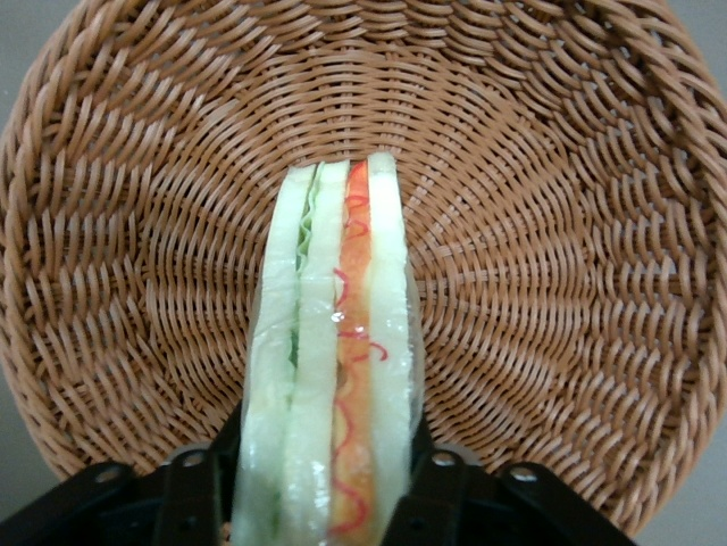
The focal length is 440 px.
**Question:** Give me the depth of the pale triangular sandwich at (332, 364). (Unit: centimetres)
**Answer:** about 13 centimetres

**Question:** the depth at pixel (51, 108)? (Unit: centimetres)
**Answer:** about 16 centimetres

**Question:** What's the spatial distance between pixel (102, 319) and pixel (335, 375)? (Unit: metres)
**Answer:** about 0.13 metres

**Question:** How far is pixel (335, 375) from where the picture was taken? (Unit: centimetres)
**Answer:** about 13 centimetres

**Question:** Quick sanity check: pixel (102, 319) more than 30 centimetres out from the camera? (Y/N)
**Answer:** N

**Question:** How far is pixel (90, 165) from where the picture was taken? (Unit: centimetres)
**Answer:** about 18 centimetres

